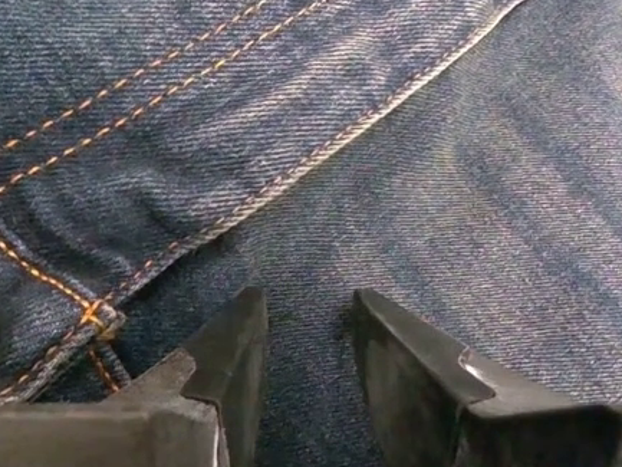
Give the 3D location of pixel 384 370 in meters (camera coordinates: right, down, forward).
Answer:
(0.013, 0.025, 0.087)

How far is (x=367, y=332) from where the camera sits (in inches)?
3.75

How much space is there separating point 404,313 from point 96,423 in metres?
0.07

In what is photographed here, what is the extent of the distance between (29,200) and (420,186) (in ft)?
0.33

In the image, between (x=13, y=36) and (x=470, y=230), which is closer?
(x=13, y=36)

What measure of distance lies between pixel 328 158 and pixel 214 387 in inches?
3.27

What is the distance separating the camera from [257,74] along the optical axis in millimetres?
119

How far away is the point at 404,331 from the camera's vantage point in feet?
0.27

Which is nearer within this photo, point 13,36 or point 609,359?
point 13,36

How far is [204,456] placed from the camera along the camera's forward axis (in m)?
0.05

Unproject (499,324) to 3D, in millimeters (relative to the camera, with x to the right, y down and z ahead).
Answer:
(50, 24, 130)

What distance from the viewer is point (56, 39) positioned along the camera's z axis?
10.1cm

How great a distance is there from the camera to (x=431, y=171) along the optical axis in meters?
0.14

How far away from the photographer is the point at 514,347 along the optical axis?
0.425 ft

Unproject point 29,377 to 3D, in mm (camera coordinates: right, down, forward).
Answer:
(-58, 30, 90)

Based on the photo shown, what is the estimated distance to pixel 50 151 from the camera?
9.8 cm

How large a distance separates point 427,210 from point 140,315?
0.271ft

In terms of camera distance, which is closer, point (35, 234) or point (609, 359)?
point (35, 234)

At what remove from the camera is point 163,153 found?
0.11 meters

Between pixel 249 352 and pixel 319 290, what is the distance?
4.4 centimetres

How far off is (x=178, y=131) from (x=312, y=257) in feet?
0.15
